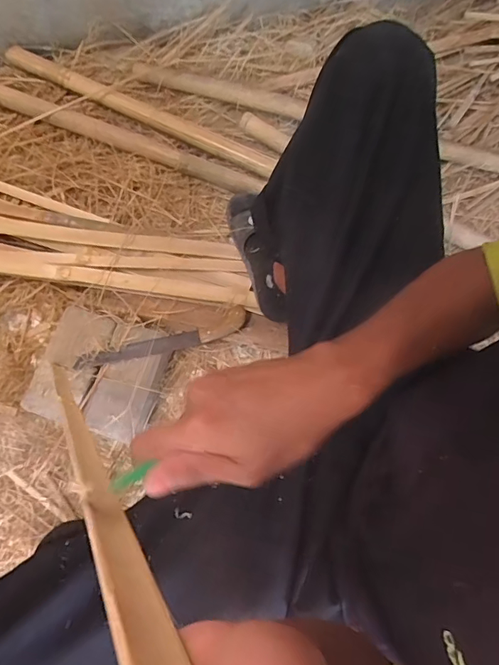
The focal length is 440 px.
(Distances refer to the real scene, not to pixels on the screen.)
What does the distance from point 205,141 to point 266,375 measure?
0.808 meters

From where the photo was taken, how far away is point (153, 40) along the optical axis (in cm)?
100.8

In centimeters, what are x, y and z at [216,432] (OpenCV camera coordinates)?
(-1.9, 5.7, 24.9)

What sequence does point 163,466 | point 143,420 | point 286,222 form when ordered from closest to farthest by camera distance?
point 163,466, point 286,222, point 143,420

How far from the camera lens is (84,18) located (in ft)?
3.165

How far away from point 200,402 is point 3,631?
246 mm

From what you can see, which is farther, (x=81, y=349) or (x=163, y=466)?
(x=81, y=349)

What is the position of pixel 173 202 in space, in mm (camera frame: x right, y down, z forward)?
(-165, -282, 955)

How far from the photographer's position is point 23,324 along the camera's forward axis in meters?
0.904

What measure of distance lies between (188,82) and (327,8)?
1.263ft

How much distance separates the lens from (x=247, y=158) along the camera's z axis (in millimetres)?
926

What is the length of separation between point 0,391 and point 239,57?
2.999 feet

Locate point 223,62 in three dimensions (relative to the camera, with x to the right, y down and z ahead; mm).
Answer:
(-60, -626, 1019)

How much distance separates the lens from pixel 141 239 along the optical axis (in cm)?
86.4

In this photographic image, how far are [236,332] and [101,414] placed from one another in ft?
0.933

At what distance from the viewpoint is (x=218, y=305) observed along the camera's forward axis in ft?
2.788

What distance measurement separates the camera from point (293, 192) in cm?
51.2

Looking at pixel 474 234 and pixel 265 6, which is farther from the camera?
pixel 265 6

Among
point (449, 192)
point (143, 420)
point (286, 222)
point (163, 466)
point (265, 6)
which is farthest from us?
point (265, 6)

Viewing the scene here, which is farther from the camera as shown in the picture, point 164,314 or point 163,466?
point 164,314

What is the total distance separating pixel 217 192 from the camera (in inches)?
37.64

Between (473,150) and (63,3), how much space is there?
916mm

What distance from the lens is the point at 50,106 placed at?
3.165ft
